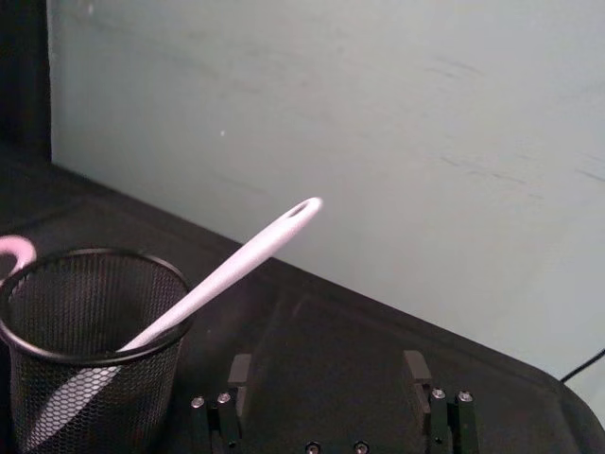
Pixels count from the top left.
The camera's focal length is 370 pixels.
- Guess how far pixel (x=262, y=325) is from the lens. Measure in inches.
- Roughly 14.1 in from the viewpoint.
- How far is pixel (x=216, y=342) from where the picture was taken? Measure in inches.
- Around 12.8 in.
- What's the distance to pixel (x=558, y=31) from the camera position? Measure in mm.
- Depth: 564 mm.
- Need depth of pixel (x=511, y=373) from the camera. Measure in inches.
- About 16.1 in.
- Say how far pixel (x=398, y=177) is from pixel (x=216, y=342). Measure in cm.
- ~50.0 cm
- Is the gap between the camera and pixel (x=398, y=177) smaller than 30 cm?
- No.
